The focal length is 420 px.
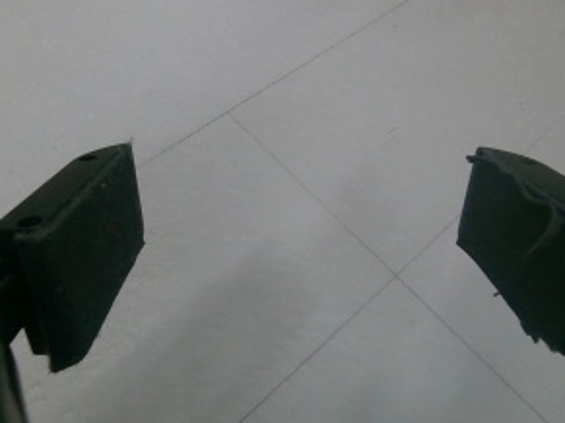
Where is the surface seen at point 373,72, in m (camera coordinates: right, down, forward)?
(0.040, -0.061, 0.186)

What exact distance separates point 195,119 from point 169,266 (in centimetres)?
6.3

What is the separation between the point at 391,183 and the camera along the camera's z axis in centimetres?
15.9

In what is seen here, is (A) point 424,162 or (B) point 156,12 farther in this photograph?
(B) point 156,12

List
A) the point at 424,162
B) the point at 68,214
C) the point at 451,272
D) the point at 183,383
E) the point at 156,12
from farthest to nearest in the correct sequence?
the point at 156,12
the point at 424,162
the point at 451,272
the point at 183,383
the point at 68,214

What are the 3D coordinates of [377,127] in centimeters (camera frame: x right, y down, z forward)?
(3.8, -3.4, 17.2)

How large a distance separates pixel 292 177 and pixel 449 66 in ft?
0.307

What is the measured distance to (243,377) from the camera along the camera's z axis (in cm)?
12.4

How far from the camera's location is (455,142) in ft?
0.556

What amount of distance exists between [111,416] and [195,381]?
0.080 feet

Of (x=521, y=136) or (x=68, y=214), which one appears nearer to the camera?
(x=68, y=214)

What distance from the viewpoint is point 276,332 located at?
0.131m

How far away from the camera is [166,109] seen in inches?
6.72

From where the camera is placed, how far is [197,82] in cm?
17.8

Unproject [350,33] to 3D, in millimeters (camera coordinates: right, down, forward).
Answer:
(32, -83, 197)

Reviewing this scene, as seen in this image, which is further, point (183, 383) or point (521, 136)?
point (521, 136)

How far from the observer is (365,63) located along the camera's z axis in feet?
0.617

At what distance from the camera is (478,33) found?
0.659 ft

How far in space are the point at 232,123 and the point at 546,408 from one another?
0.467 ft

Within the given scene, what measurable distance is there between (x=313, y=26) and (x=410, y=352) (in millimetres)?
149

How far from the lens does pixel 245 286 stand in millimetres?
137

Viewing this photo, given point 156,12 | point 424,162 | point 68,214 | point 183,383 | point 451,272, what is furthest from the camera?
point 156,12

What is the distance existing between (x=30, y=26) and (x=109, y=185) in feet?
0.506
